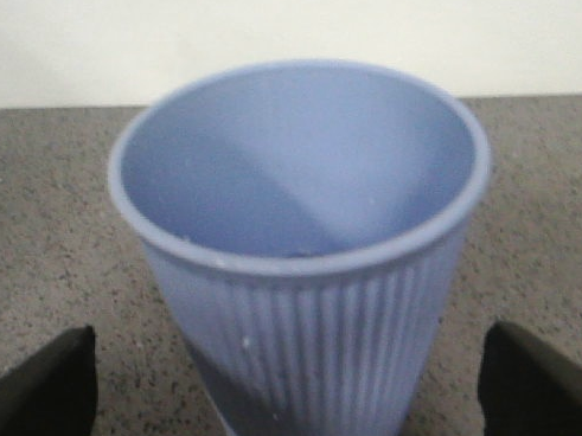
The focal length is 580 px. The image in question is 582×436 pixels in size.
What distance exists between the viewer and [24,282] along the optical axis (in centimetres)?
25.7

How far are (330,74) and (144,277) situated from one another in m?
0.139

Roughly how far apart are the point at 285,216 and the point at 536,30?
0.745 ft

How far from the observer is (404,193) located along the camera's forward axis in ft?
0.522

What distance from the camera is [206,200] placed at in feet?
0.528

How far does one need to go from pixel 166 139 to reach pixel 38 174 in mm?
208

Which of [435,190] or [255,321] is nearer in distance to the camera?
[255,321]

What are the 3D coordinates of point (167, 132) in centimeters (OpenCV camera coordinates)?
(-3.1, -2.2, 14.6)

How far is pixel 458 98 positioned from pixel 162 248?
0.293 m

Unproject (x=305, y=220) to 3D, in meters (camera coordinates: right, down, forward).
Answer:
(0.005, 0.001, 0.185)

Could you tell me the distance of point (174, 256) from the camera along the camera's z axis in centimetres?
10.5

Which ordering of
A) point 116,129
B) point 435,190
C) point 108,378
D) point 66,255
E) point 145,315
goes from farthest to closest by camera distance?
point 116,129
point 66,255
point 145,315
point 108,378
point 435,190

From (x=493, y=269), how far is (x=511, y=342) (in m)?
0.150

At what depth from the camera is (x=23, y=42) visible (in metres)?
0.353

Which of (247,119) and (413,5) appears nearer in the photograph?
(247,119)

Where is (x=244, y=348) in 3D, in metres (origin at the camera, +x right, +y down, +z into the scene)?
(-0.009, 0.027, 0.120)

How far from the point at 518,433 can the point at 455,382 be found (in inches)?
4.20

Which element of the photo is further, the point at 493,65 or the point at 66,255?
the point at 493,65

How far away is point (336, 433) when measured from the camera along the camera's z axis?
0.474 feet

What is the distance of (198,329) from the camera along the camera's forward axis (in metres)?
0.124

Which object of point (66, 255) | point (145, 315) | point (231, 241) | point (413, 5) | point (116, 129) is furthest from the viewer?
point (116, 129)

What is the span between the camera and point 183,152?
15.1 cm

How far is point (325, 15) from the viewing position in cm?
32.9
